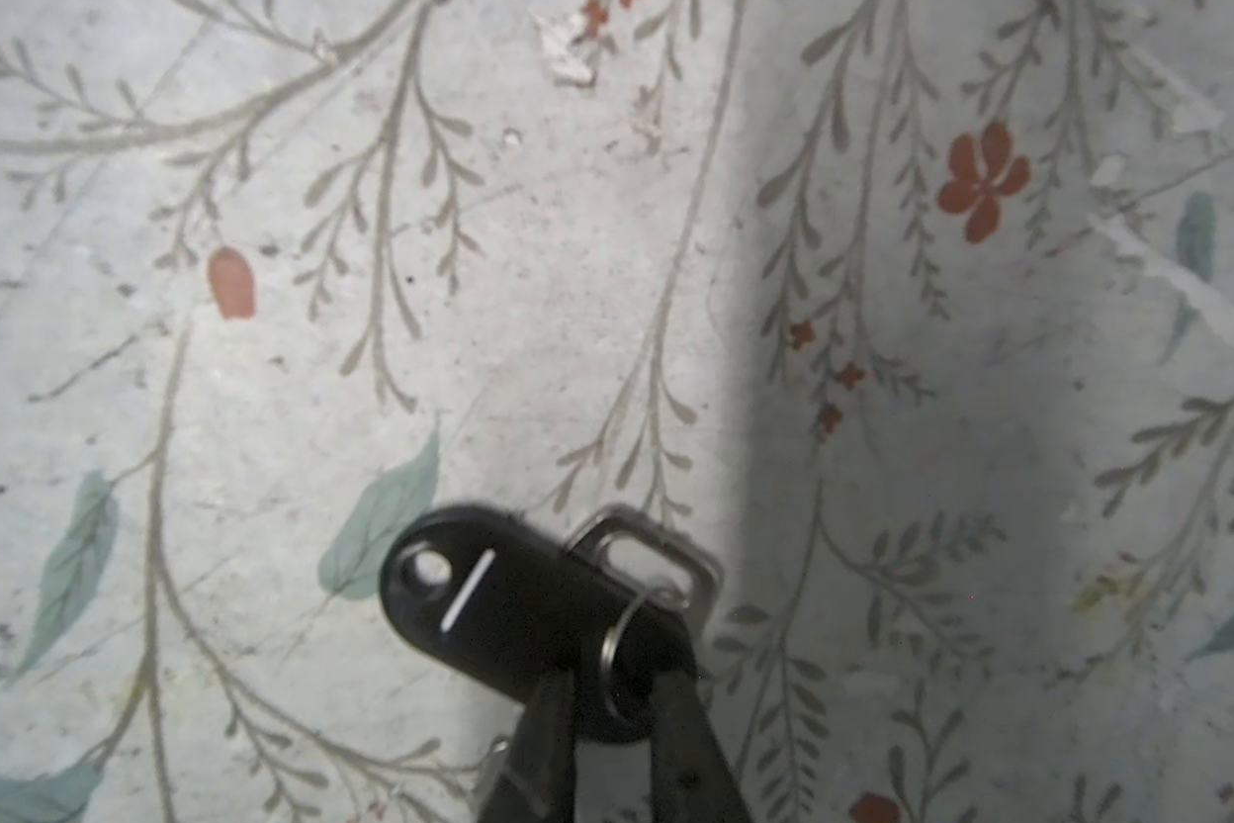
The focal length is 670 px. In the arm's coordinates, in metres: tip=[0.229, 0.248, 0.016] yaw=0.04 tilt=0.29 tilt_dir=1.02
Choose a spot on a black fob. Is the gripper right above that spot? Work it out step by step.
Black fob: at (484, 585)
Spot straight below the gripper: (608, 706)
Offset right in the picture ≈ -0.017 m
Offset up in the picture ≈ 0.019 m
Picture right, in the arm's axes = (cos(yaw), sin(yaw)) = (cos(0.04), sin(0.04)) = (0.999, 0.040)
Picture up, in the arm's axes = (-sin(yaw), cos(yaw)) = (-0.040, 0.999)
Move = offset right · picture right + offset up · picture up = -0.017 · (0.999, 0.040) + 0.019 · (-0.040, 0.999) = (-0.018, 0.018) m
Target = tip + move = (0.229, 0.248) + (-0.018, 0.018) = (0.211, 0.266) m
Distance to move = √((-0.018)² + 0.018²) = 0.025 m
Lined up (within 0.02 m)? 0.025 ≥ 0.02, so no
